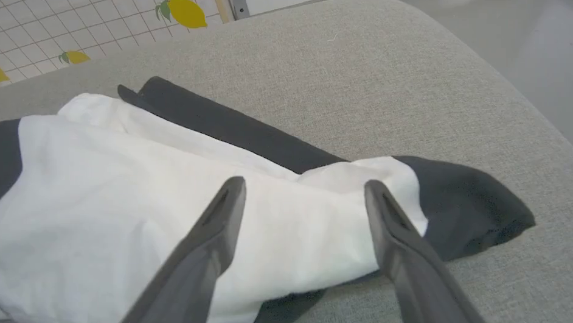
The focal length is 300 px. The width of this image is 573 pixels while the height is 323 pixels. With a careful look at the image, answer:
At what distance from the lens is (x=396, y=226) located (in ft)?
0.28

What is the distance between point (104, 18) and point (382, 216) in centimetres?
88.2

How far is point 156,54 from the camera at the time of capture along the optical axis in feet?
1.09

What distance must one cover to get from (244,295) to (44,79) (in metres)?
0.36

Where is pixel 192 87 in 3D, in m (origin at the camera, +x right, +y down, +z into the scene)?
(-0.086, -0.067, 0.274)

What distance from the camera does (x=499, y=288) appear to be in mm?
144

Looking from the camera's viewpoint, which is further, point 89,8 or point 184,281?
point 89,8

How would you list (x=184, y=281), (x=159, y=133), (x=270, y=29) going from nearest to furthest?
(x=184, y=281)
(x=159, y=133)
(x=270, y=29)

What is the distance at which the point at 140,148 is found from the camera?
18.4 cm

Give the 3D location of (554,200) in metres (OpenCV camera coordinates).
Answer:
(0.156, 0.023, 0.168)

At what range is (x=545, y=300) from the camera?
13.7 cm

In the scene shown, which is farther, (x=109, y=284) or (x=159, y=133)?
(x=159, y=133)

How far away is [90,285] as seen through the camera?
5.51 inches

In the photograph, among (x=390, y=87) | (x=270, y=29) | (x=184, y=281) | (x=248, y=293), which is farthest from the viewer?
(x=270, y=29)

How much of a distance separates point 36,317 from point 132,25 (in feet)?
2.61

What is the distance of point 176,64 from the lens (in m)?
0.31

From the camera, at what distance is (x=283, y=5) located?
3.066 feet

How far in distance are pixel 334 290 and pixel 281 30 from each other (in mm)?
274

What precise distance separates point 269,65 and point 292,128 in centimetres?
9.0

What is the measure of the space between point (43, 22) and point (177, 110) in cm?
76.2

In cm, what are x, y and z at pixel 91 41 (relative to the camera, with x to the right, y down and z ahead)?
(-50.4, -31.1, 76.9)

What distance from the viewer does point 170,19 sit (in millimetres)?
760

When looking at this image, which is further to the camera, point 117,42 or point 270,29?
point 117,42
